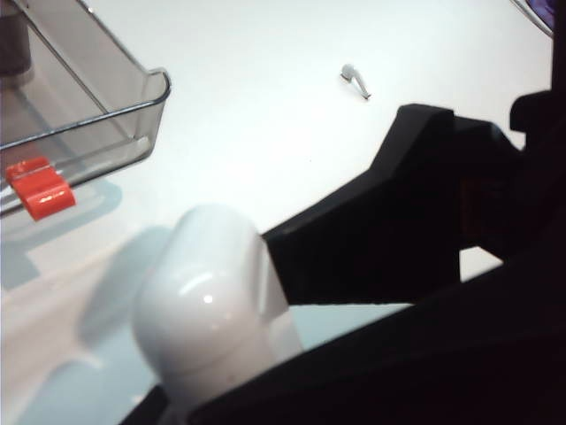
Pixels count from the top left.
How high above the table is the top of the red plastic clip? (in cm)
7.9
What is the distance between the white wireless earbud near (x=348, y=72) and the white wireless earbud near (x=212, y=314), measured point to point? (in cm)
39.8
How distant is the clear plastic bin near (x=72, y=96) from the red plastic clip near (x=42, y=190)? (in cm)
15.6
